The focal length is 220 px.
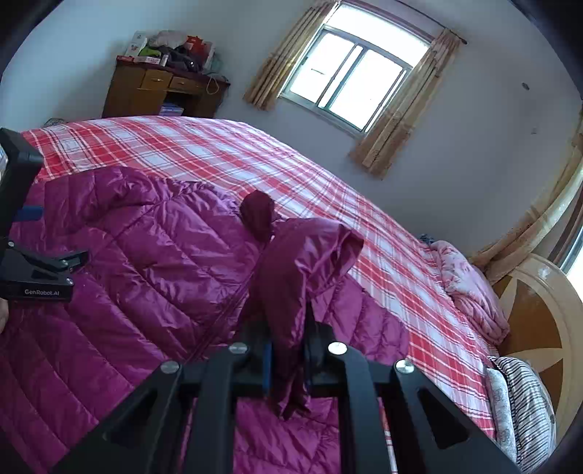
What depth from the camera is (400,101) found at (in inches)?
51.08

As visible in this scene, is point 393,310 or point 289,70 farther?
point 289,70

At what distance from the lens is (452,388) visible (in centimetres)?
26.9

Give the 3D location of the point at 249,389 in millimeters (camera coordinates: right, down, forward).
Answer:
(-12, 46, 62)

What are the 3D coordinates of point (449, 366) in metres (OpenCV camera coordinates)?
(0.340, 0.241, 0.319)

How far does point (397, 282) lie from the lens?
483 millimetres

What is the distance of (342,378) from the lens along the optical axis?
0.063m

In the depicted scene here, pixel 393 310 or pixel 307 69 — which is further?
pixel 307 69

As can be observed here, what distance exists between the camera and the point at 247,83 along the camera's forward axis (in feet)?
5.624

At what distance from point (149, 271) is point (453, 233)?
2.153 metres

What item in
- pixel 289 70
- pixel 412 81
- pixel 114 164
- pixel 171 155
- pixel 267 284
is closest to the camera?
pixel 267 284

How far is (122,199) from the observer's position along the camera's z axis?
19.9 centimetres

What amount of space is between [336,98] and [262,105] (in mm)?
664

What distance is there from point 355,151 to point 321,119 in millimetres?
420

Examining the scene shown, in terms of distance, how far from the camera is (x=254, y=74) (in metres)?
1.658

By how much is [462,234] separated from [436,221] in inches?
12.20

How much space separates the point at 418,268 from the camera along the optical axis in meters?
0.675

